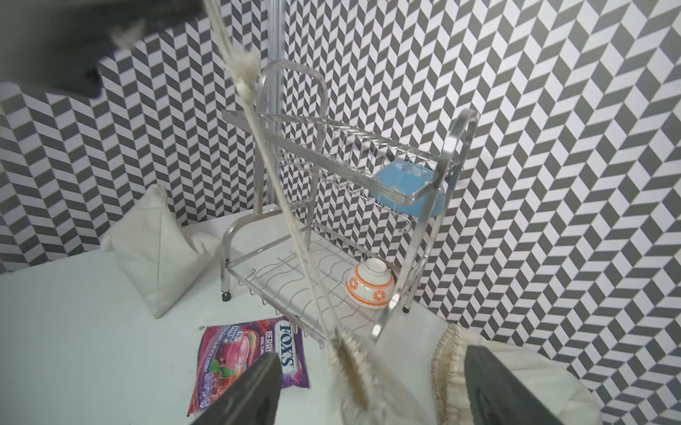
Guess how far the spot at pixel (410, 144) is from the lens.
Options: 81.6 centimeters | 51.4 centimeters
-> 51.4 centimeters
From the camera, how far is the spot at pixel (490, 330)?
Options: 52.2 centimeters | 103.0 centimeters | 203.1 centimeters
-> 52.2 centimeters
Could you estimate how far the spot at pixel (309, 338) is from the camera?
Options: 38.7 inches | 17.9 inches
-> 17.9 inches
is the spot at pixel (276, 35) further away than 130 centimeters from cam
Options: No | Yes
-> No
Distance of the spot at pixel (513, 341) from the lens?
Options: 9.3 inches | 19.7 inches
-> 19.7 inches
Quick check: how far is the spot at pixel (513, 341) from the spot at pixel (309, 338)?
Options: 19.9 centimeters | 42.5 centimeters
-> 42.5 centimeters
